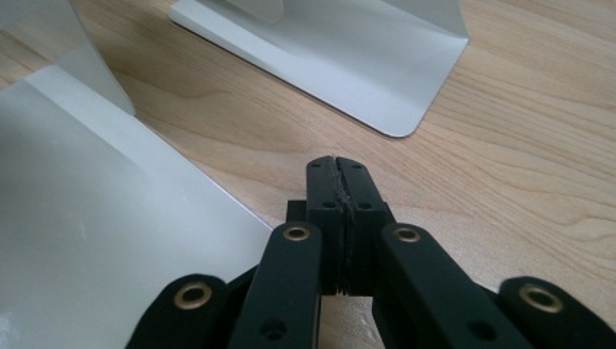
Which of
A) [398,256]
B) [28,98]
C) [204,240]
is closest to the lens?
[398,256]

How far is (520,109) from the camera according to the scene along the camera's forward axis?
0.14 metres

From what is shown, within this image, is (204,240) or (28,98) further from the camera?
(28,98)

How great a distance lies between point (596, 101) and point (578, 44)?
0.04m

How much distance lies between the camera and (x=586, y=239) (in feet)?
0.37

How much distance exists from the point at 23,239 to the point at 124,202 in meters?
0.03

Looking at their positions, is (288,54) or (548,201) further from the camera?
(288,54)

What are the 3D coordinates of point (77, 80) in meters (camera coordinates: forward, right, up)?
(0.135, -0.099, 0.040)

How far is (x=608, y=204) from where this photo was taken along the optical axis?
12.2 cm

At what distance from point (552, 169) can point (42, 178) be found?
0.20 metres

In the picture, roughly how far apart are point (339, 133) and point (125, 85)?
95 mm

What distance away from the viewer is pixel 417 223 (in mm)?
112

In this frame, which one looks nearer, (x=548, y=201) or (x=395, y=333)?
(x=395, y=333)

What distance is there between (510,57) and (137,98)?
183 mm

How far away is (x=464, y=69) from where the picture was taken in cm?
15.6

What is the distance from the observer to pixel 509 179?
12.5 cm

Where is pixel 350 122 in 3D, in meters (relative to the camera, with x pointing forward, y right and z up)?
(0.134, 0.018, 0.022)

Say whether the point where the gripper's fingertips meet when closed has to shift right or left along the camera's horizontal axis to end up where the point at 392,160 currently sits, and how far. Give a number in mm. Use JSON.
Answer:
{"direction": "right", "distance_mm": 25}

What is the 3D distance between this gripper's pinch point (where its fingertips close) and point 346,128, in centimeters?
3.3

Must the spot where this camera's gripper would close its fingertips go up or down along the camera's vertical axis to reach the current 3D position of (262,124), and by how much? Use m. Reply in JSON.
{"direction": "up", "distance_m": 0.027}

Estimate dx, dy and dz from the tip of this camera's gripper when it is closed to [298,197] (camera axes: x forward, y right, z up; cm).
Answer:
(0.2, -1.2, -0.2)

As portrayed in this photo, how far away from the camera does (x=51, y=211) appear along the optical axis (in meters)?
0.11

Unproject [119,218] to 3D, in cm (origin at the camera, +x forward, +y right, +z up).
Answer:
(10.6, -6.3, -1.5)

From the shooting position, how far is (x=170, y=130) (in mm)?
126

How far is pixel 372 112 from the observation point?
0.445 ft

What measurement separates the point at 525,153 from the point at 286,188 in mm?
101

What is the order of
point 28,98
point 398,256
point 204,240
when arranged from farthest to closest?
point 28,98
point 204,240
point 398,256
